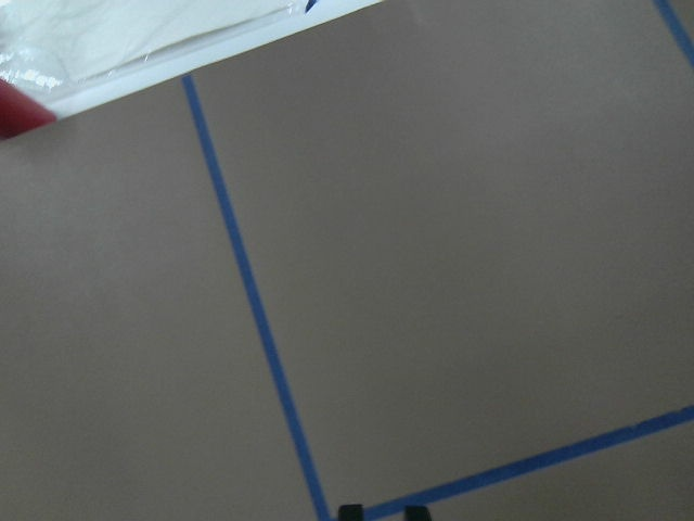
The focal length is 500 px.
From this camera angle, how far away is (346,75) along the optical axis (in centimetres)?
43.6

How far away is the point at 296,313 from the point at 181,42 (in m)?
0.345

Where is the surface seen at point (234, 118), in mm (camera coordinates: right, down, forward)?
(-98, -125, 438)

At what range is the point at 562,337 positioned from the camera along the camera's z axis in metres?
0.376

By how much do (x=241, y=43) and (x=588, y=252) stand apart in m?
0.386

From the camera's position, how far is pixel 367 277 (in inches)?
15.71

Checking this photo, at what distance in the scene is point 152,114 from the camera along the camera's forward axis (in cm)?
44.6

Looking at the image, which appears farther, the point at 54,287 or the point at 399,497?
the point at 54,287

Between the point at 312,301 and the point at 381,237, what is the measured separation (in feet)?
0.245

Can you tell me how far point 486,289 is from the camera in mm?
388

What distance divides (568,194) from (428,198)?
0.108 m

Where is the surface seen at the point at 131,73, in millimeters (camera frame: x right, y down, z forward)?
(-231, -204, 539)

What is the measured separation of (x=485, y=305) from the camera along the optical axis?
38.6 centimetres

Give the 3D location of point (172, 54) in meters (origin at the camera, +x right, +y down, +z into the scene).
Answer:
(-0.189, -0.226, 0.547)

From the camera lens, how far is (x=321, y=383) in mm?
387

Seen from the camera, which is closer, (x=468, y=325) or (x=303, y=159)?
(x=468, y=325)

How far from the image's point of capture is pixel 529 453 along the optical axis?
14.30 inches

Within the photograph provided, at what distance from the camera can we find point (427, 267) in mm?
396

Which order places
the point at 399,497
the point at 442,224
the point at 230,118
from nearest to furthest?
1. the point at 399,497
2. the point at 442,224
3. the point at 230,118

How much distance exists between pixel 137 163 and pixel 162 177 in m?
0.027

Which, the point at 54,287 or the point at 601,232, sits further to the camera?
the point at 54,287

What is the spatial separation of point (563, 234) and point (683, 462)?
18.0 cm

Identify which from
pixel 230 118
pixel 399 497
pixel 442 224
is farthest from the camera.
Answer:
pixel 230 118
